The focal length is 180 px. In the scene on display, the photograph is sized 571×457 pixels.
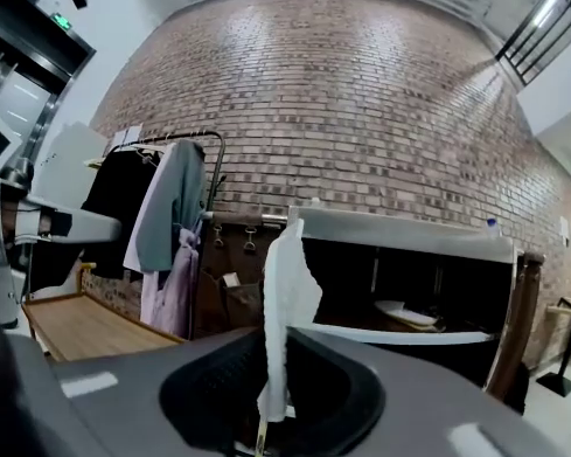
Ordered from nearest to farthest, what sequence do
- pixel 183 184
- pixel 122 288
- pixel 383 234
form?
1. pixel 383 234
2. pixel 183 184
3. pixel 122 288

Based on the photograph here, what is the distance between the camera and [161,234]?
49.9cm

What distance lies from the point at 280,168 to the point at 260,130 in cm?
30.8

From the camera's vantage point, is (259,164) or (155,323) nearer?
(155,323)

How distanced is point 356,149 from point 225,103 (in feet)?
3.120

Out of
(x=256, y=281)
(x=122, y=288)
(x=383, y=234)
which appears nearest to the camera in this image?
(x=383, y=234)

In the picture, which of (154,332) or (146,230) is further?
(146,230)

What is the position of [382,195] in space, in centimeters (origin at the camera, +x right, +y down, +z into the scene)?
(52.4, -18.1, 88.9)

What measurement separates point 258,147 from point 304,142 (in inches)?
10.63

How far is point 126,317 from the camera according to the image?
42.4cm

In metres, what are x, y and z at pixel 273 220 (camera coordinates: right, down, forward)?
(-0.031, -0.022, 0.468)

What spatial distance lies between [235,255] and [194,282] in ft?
0.951

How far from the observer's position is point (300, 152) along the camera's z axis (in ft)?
3.187

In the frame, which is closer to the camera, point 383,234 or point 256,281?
point 383,234

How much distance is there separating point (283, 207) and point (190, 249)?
503mm

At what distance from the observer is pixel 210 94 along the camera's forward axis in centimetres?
112.8

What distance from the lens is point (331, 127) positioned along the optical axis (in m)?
0.978

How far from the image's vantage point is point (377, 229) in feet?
1.327

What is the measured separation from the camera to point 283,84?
3.502 feet

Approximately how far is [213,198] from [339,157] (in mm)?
705

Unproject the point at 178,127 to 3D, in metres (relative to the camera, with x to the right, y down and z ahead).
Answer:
(-0.798, -0.767, 1.112)

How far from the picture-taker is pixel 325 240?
430 millimetres

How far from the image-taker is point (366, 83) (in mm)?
1009
